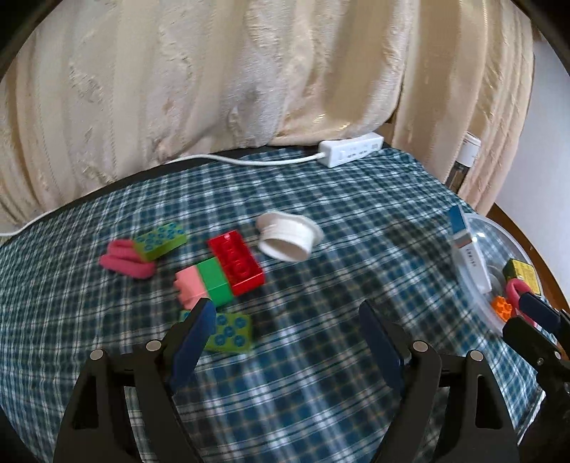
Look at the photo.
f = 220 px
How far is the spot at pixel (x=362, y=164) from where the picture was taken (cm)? About 40.0 cm.
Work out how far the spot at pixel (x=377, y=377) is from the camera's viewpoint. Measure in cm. About 14.6 cm.
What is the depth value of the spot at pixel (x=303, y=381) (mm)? About 146 mm.
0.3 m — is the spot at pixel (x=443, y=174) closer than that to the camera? No.
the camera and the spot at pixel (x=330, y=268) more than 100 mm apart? Yes.
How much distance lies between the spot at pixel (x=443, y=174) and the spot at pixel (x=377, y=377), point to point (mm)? About 592 mm.
